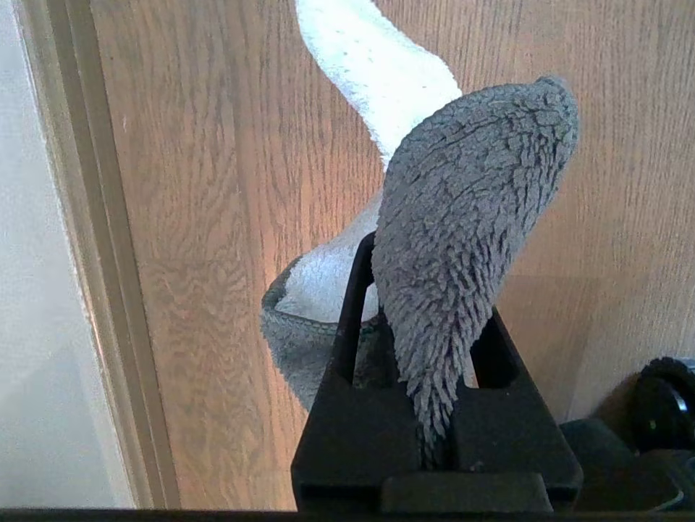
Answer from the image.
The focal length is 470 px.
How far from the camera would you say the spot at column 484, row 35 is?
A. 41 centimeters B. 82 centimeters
A
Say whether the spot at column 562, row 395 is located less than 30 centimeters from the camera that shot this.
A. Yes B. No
B
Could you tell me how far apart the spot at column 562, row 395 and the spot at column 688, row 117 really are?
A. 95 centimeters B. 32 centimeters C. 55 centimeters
B
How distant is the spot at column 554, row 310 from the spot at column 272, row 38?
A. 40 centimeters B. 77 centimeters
A
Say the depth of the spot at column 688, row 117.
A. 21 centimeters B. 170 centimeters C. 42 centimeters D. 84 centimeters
C
